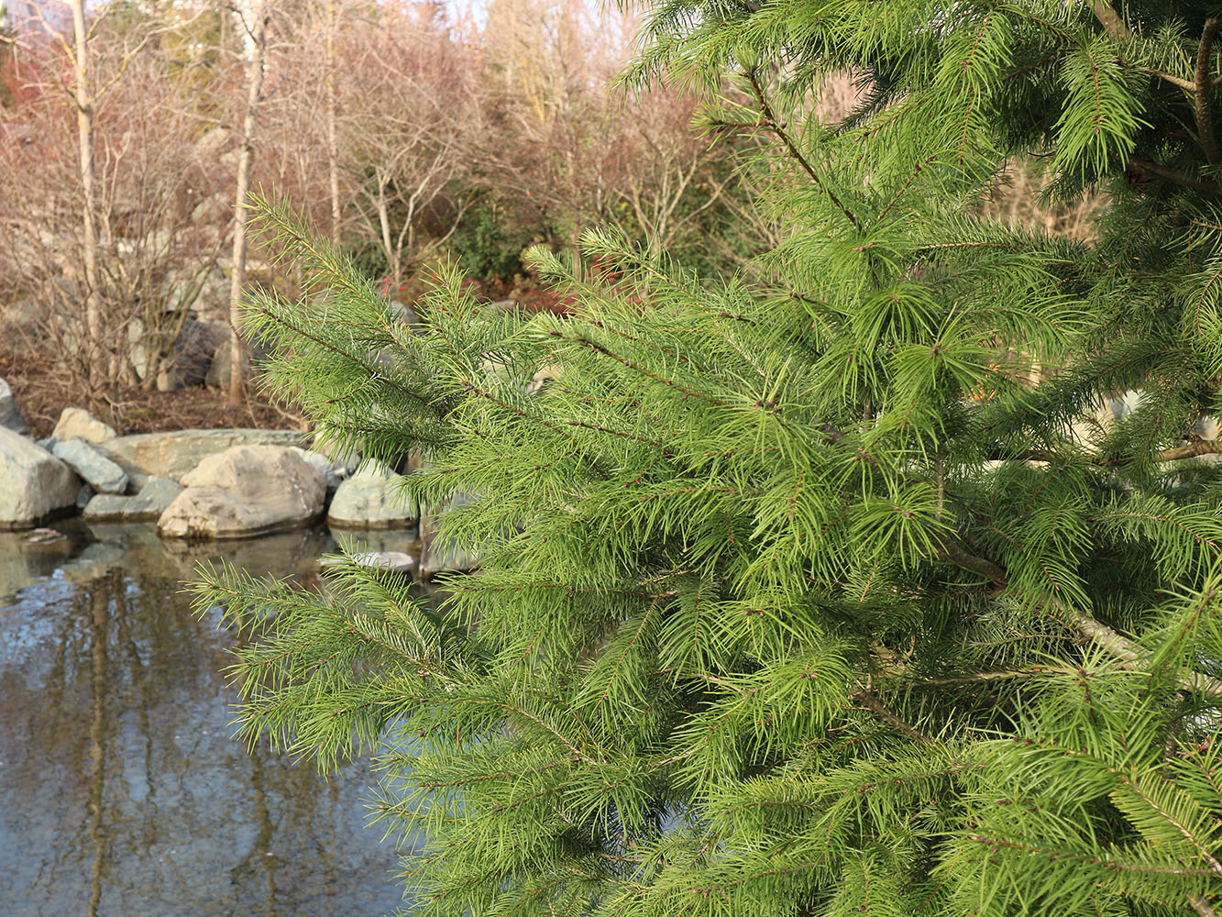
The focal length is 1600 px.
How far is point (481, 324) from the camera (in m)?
1.947
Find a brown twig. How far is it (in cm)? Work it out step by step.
Location: (888, 715)
Endpoints: (854, 691), (931, 744)
Apparent size = √((931 - 854)² + (744 - 691)²) = 93 px
Physical size ≈ 9.6 cm
Distance = focal length · physical size / apparent size = 1600 · 9.6 / 93 = 165.2 cm
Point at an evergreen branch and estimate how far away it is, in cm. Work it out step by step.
Location: (347, 358)
Endpoints: (252, 306), (443, 414)
Apparent size = √((443 - 252)² + (414 - 306)²) = 219 px
Physical size ≈ 25.8 cm
Distance = focal length · physical size / apparent size = 1600 · 25.8 / 219 = 188.5 cm
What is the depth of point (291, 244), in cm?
194.6
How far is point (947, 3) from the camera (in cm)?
163.5
